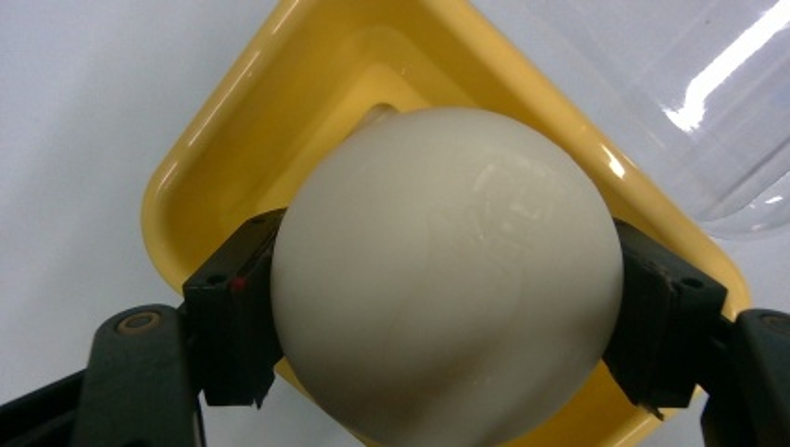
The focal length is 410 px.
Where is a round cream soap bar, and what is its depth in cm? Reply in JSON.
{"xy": [448, 267], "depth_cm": 6.8}
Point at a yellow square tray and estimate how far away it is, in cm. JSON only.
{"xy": [341, 56], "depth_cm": 10.5}
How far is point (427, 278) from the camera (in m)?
0.07
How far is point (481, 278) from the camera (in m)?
0.07
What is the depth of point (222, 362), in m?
0.07
